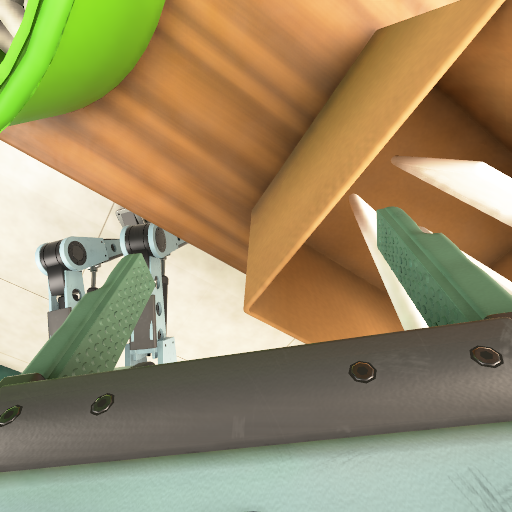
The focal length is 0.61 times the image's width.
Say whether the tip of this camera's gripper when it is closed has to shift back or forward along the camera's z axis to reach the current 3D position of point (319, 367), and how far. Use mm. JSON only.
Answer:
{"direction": "back", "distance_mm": 93}

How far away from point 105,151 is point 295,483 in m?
0.46

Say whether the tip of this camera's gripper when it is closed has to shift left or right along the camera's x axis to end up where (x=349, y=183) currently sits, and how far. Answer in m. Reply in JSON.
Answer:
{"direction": "right", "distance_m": 0.061}

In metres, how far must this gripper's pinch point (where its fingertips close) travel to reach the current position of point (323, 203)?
0.10

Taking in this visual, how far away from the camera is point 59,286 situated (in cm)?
80.4

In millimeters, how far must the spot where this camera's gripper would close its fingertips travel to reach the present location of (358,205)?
153

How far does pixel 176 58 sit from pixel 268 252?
10.22 inches

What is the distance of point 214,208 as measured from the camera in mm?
458

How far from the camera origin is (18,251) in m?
1.34

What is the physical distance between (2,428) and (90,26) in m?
0.27

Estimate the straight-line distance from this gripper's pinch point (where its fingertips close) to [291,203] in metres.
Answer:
0.16

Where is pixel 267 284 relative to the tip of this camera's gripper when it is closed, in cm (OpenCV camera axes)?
(0.8, 2.6, 10.2)

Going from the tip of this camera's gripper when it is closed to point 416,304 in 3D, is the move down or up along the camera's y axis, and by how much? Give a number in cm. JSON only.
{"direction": "down", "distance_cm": 2.0}

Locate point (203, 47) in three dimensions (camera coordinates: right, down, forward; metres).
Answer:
(-0.059, -0.236, 0.360)

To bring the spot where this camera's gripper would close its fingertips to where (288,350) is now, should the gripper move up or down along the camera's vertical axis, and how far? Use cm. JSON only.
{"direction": "down", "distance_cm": 2.2}

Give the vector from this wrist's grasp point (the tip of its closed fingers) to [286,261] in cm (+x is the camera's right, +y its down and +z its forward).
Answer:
(2.3, 0.7, 9.1)

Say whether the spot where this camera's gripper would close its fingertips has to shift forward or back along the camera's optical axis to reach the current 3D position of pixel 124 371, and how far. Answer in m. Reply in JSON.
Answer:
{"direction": "back", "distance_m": 0.084}

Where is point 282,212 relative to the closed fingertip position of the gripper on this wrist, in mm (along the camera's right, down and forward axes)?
(25, -39, 157)

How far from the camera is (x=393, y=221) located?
0.420ft

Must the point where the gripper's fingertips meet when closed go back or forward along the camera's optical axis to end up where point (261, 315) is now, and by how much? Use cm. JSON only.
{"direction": "forward", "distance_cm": 12.1}
